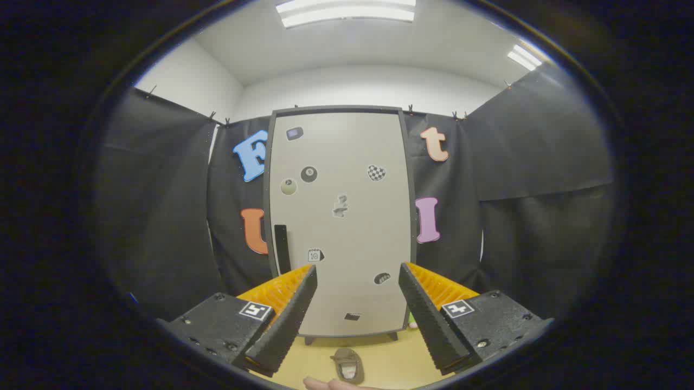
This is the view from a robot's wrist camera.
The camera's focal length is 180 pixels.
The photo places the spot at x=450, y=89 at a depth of 1.331 metres.
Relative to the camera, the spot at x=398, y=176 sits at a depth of 0.468 metres.
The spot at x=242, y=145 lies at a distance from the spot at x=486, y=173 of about 1.648 metres.
